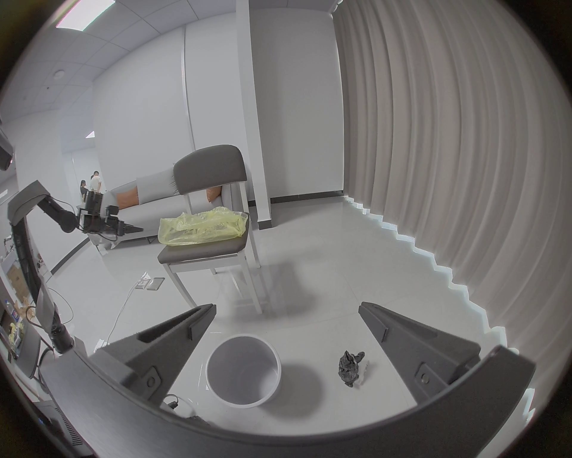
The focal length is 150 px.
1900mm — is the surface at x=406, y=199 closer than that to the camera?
yes
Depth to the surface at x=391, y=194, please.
about 48.8in
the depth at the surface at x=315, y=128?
about 71.0in
